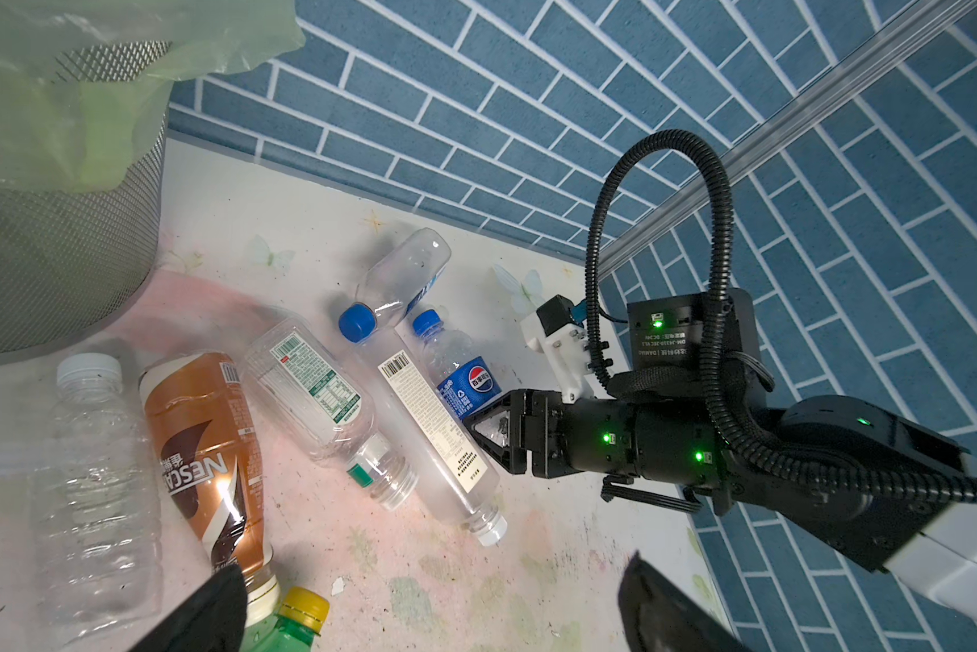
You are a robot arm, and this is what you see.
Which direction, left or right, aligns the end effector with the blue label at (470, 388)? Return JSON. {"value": "right"}
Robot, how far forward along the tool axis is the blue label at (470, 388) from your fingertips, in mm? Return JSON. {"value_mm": 263}
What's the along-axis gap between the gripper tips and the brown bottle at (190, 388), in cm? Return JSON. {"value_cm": 15.0}
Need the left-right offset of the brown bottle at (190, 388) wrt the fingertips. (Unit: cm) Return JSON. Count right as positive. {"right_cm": -15.1}
